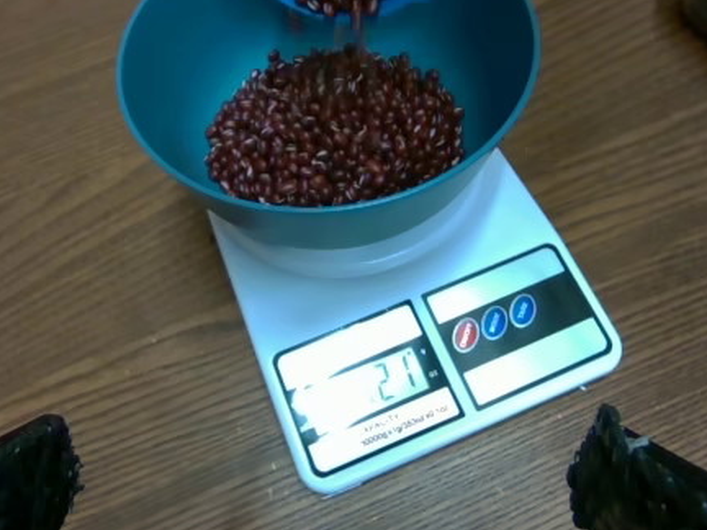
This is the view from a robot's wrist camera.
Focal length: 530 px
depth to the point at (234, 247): 10.2 inches
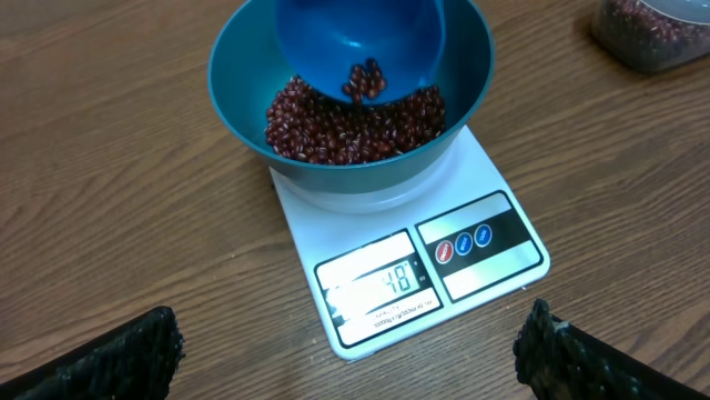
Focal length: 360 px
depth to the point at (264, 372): 9.0 inches
